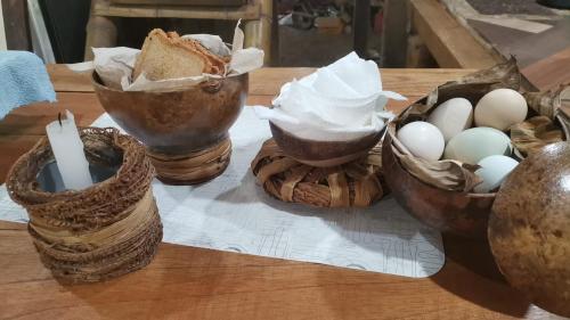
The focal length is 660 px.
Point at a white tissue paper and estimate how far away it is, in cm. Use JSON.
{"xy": [127, 58], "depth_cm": 69.5}
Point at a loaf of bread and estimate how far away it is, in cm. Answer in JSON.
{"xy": [174, 57], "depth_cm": 64.6}
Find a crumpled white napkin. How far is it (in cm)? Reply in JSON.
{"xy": [333, 103], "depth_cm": 62.4}
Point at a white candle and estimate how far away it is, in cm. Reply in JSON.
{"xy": [70, 153], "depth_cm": 56.0}
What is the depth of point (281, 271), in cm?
58.1
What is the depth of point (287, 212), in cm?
65.3
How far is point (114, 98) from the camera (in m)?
0.620
